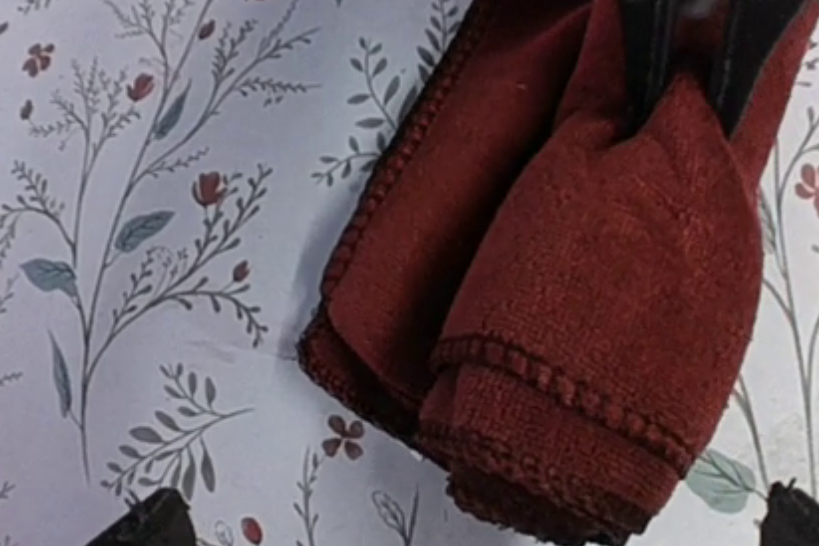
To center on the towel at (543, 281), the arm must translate right.
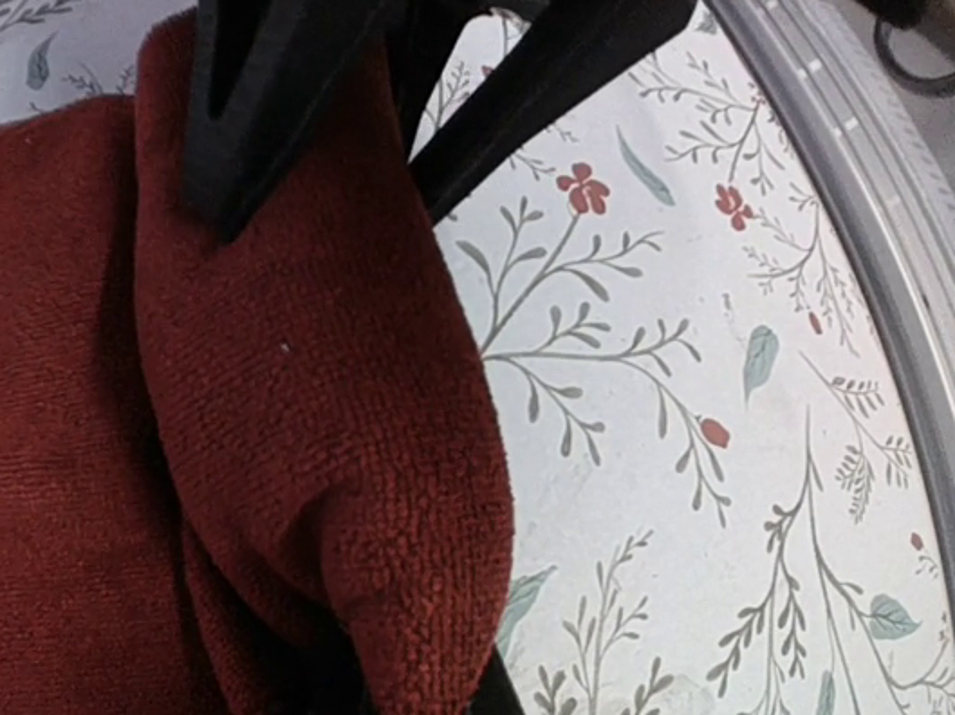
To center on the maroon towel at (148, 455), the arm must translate left.
